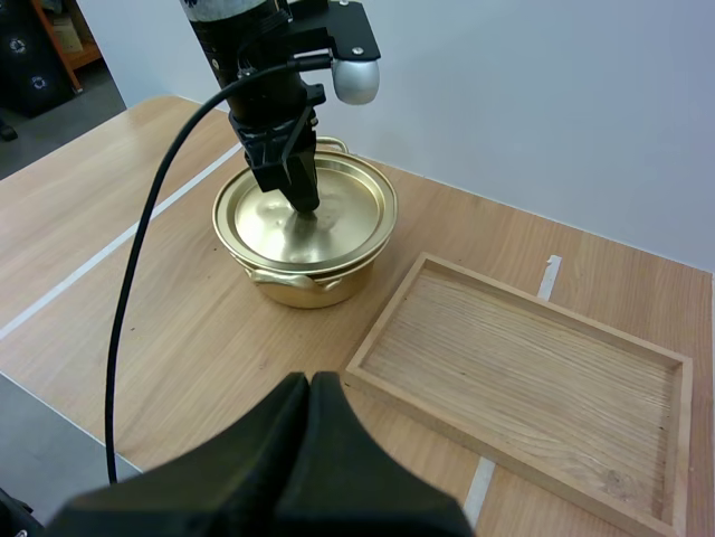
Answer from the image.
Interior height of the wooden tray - 16 millimeters
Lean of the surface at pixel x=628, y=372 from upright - 89 deg
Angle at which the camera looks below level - 49 deg
